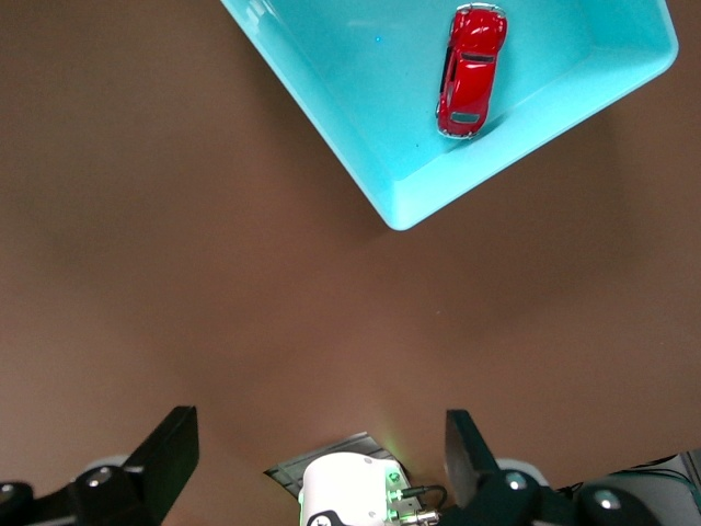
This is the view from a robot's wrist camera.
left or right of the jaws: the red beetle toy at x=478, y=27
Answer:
Right.
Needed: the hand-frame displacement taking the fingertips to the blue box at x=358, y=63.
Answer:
Right 1.8 cm, up 22.0 cm and forward 25.8 cm.
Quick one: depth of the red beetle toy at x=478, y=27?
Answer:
~35.8 cm.
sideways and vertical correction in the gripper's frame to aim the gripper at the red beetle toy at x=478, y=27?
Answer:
Right 11.9 cm and up 23.7 cm.
